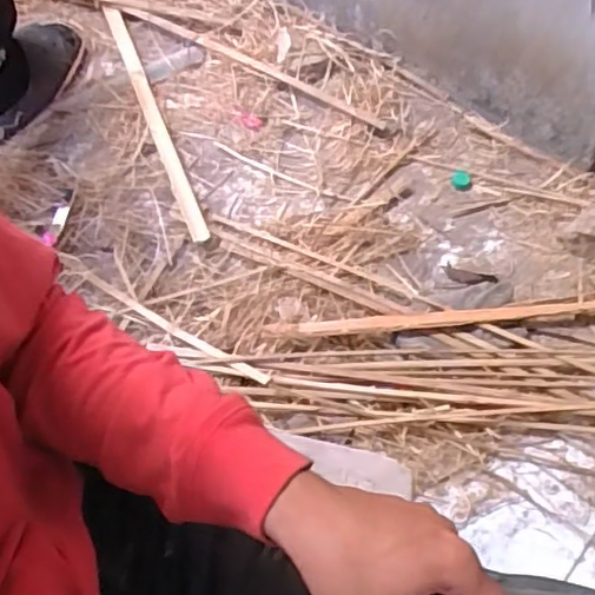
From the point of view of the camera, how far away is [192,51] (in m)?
1.345

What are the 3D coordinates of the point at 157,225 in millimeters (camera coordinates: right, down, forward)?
(-218, -111, 1109)

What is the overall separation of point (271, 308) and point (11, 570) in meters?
0.652

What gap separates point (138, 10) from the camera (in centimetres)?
140.8

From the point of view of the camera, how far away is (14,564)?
1.327 ft

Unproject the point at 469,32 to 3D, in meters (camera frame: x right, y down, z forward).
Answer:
(0.282, -0.431, 1.159)

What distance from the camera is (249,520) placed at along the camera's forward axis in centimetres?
37.4

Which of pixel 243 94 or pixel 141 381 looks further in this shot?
pixel 243 94

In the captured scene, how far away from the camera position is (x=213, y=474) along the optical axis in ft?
1.239

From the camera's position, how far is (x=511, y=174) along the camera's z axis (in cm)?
117.5

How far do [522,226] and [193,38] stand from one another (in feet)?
2.346

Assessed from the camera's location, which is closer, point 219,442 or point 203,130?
point 219,442

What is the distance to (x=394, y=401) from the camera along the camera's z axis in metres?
0.941

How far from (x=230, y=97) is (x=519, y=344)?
26.24 inches

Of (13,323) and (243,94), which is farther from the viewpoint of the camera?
(243,94)

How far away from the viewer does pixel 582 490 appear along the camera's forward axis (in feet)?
2.928

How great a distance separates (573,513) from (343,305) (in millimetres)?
421

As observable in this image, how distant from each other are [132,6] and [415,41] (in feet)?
1.853

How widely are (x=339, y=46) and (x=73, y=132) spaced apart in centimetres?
50.0

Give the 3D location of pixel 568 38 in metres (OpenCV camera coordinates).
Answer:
(0.397, -0.378, 1.032)

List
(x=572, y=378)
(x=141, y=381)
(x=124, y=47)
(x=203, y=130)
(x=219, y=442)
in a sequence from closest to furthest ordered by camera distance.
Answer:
(x=219, y=442) < (x=141, y=381) < (x=572, y=378) < (x=203, y=130) < (x=124, y=47)

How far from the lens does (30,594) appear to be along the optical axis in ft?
1.302

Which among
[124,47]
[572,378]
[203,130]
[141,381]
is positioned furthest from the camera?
[124,47]
